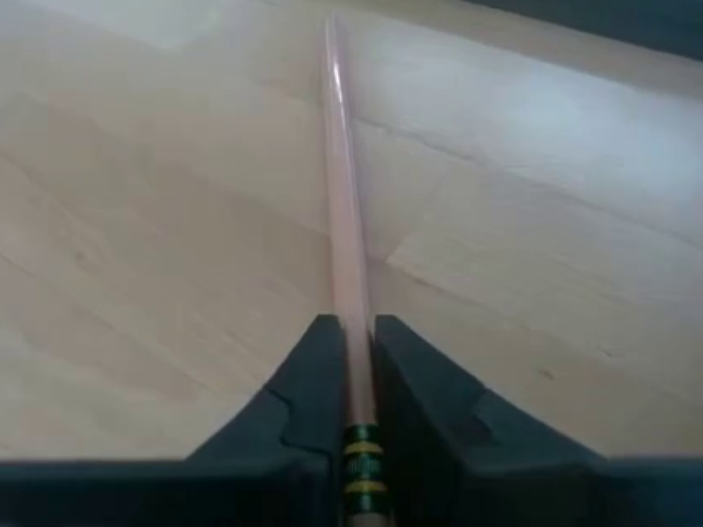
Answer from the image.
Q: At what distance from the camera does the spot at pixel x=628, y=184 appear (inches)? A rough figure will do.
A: The spot at pixel x=628, y=184 has a depth from the camera of 5 in.
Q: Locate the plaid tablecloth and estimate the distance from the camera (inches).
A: I don't see a plaid tablecloth.
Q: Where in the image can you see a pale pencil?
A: x=343, y=174
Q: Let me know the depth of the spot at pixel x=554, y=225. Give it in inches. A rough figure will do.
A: The camera is separated from the spot at pixel x=554, y=225 by 4 in.
